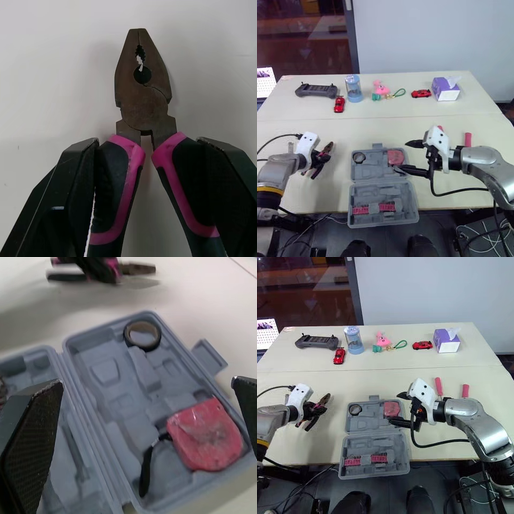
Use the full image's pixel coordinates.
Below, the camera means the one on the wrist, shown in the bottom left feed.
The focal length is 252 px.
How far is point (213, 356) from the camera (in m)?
0.253
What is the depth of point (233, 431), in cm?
21.8
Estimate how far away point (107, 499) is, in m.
0.187
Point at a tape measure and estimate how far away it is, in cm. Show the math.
Position in the image: (203, 432)
Opposite edges: (170, 417), (192, 470)
Span in pixels = sqrt((192 - 170)**2 + (470 - 417)**2) = 57 px
Real span ~ 4.7 cm
Depth = focal length * real span / span in pixels = 252 * 4.7 / 57 = 20.8 cm
